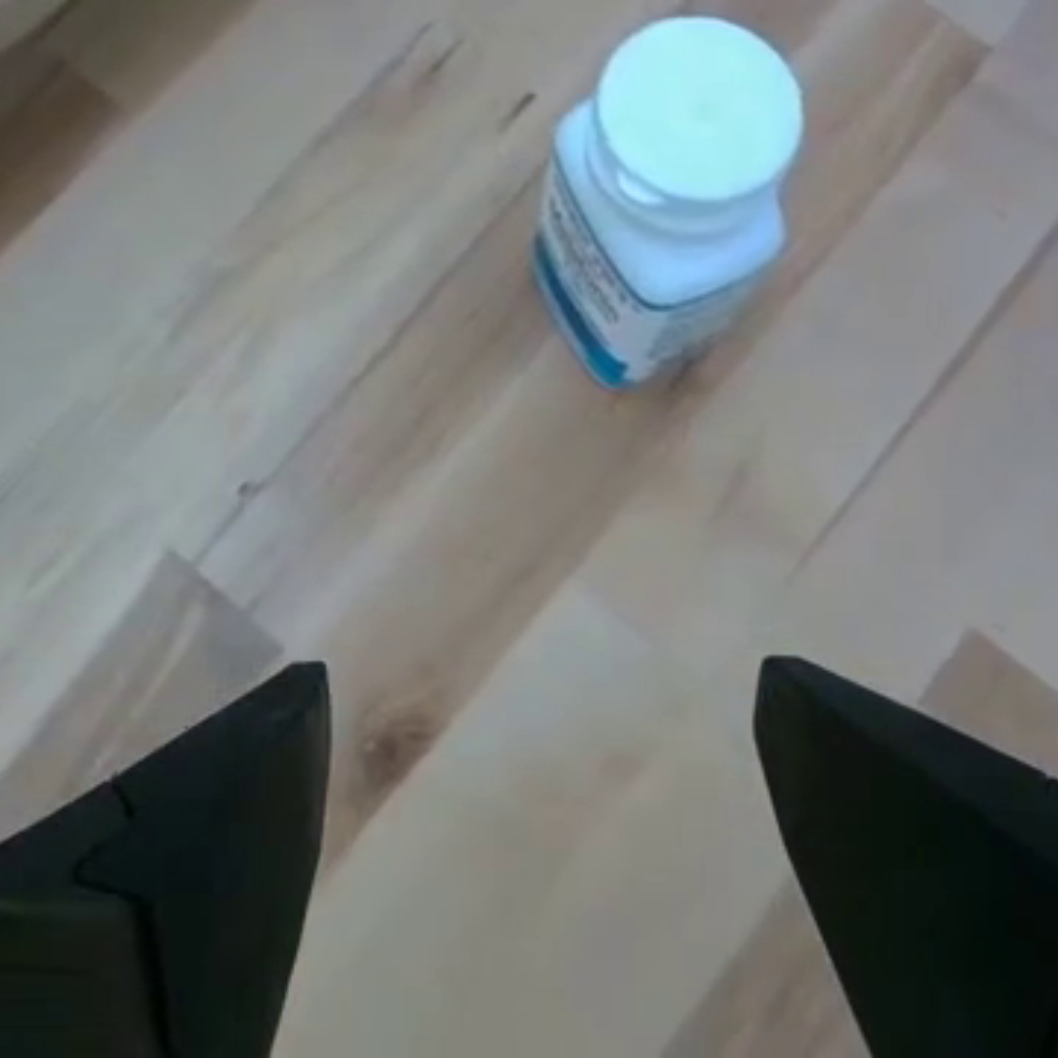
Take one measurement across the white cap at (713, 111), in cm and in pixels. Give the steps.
Real span ≈ 3.8 cm
Endpoints: (598, 111), (800, 111)
Span in the image = 800 - 598 = 202 px
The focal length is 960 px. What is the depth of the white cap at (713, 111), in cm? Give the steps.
Depth = focal length · real span / span in the image = 960 · 3.8 / 202 = 18.1 cm
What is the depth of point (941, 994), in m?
0.072
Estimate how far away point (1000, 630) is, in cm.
24.3
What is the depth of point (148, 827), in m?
0.067
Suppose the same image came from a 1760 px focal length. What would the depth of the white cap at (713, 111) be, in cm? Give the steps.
Depth = focal length · real span / span in the image = 1760 · 3.8 / 202 = 33.1 cm
